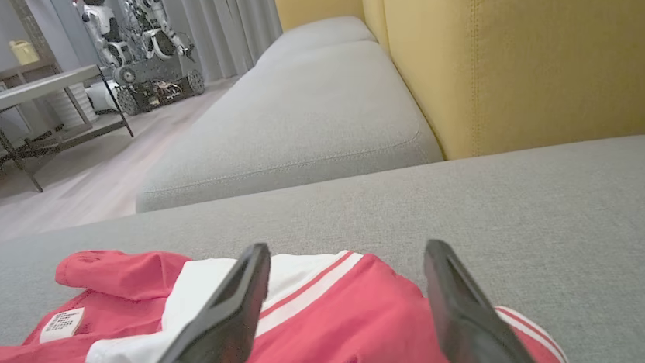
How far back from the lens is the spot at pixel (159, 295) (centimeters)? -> 28.3 centimeters.
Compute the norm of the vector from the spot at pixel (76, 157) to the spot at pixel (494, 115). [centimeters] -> 252.9 centimeters.
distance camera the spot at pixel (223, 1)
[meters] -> 3.551 meters.
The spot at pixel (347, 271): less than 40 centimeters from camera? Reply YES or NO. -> YES.
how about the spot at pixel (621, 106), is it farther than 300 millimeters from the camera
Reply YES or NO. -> YES.
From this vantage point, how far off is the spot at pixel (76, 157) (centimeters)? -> 238.6 centimeters.
